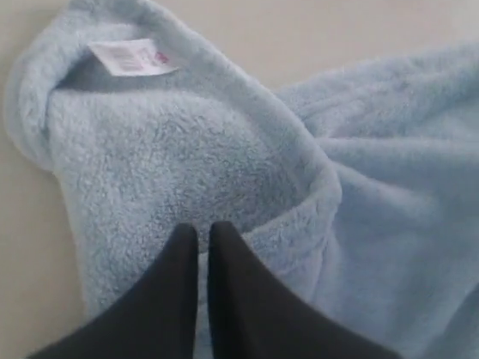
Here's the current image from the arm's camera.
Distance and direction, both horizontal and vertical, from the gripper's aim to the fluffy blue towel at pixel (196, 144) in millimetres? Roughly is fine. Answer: 5 left, then 7 up
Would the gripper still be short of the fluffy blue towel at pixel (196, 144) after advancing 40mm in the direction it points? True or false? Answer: true
